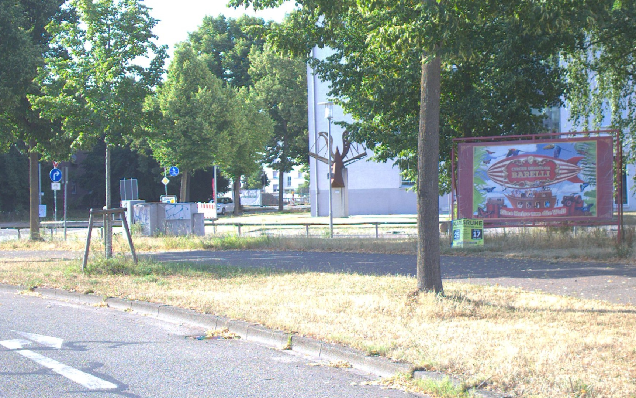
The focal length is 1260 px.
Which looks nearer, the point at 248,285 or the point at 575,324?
the point at 575,324

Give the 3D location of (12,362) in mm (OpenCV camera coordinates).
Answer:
(-2929, 1555, 12116)

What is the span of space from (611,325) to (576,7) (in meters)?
3.43

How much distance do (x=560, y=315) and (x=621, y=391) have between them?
5.94 meters

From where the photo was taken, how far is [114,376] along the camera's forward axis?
11.1 meters

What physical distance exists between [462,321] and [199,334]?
10.0ft

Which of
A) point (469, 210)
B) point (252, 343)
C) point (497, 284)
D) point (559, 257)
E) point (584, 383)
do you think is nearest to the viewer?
point (584, 383)

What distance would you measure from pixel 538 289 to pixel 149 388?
9.62m

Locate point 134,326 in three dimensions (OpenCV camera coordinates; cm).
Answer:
(-227, 157, 1562)

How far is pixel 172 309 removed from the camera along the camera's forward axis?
16.6 m

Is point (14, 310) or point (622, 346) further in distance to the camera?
point (14, 310)

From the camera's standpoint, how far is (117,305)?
718 inches

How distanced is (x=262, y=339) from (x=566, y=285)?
7.09m

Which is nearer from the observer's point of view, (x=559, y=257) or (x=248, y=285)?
(x=248, y=285)

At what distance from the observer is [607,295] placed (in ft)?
57.2

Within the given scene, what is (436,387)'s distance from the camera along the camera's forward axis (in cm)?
970

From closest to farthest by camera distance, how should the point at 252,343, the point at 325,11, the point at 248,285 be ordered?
the point at 252,343 → the point at 325,11 → the point at 248,285

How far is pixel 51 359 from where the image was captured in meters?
12.3

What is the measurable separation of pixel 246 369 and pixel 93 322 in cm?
530

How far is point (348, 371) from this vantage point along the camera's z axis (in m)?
11.2

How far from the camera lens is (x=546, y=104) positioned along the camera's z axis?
2804 cm

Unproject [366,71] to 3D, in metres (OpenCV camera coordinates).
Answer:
(1.07, -2.83, 28.20)

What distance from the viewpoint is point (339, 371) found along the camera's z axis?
36.8ft
